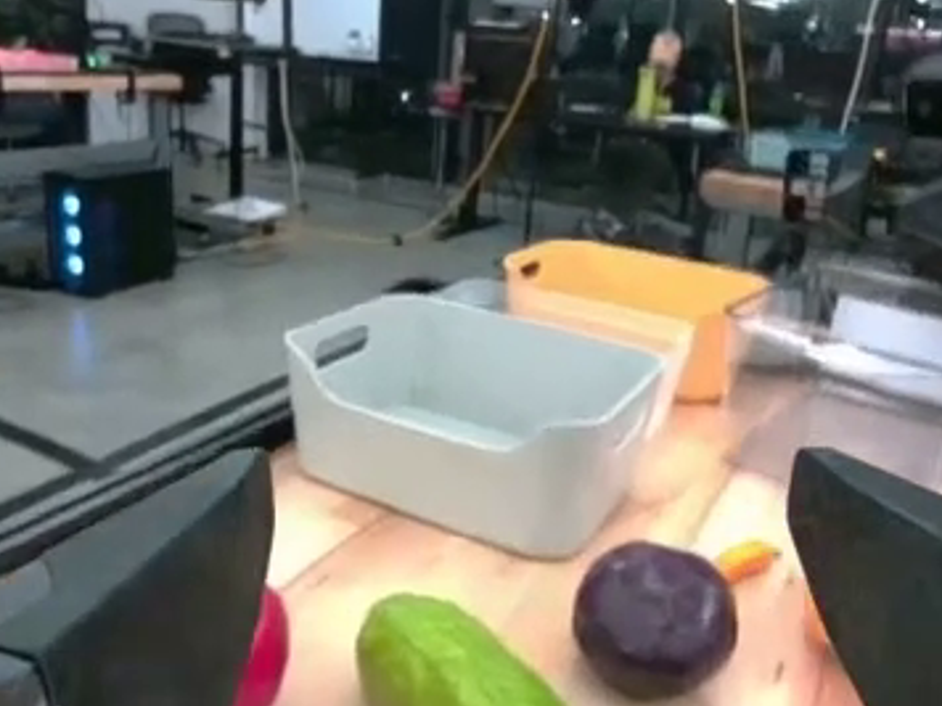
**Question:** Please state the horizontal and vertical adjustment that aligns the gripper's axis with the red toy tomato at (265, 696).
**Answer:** Left: 0.077 metres, down: 0.166 metres

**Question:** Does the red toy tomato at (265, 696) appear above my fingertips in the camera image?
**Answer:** No

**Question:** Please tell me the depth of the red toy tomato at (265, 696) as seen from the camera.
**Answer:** Approx. 0.304 metres

